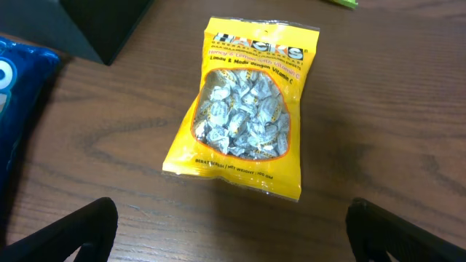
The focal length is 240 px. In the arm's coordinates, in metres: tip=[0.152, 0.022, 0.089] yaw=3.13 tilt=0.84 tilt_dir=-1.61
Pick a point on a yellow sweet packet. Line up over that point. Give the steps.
Yellow sweet packet: pixel (235, 145)
Going straight down, the gripper lands at: (228, 224)
Error right in the picture ≈ 0.004 m
Error up in the picture ≈ 0.058 m
Picture right, in the arm's axes = (cos(yaw), sin(yaw)) = (cos(3.13), sin(3.13)) = (-1.000, 0.012)
Picture up, in the arm's axes = (-sin(yaw), cos(yaw)) = (-0.012, -1.000)
Move = error right × picture right + error up × picture up = 0.004 × (-1.000, 0.012) + 0.058 × (-0.012, -1.000) = (-0.005, -0.058) m
Target = tip + move = (0.152, 0.022) + (-0.005, -0.058) = (0.147, -0.036) m
Distance to move = √((-0.005)² + (-0.058)²) = 0.058 m
Lined up to begin with (within 0.02 m)? 0.058 ≥ 0.02, so no
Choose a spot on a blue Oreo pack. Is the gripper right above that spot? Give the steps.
Blue Oreo pack: pixel (30, 62)
Going straight down, the gripper lands at: (228, 224)
Error right in the picture ≈ -0.176 m
Error up in the picture ≈ 0.130 m
Picture right, in the arm's axes = (cos(yaw), sin(yaw)) = (cos(3.13), sin(3.13)) = (-1.000, 0.012)
Picture up, in the arm's axes = (-sin(yaw), cos(yaw)) = (-0.012, -1.000)
Move = error right × picture right + error up × picture up = -0.176 × (-1.000, 0.012) + 0.130 × (-0.012, -1.000) = (0.174, -0.132) m
Target = tip + move = (0.152, 0.022) + (0.174, -0.132) = (0.326, -0.110) m
Distance to move = √(0.174² + (-0.132)²) = 0.218 m
Lined up (within 0.02 m)? 0.218 ≥ 0.02, so no
